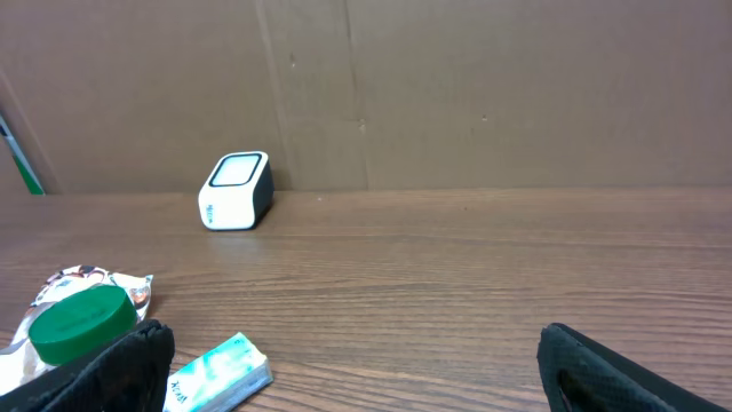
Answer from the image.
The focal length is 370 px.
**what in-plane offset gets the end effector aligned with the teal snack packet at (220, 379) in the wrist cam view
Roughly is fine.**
112 mm left, 171 mm down

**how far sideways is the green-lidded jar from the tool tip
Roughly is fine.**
208 mm left

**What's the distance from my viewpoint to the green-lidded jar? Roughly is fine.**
approximately 283 mm

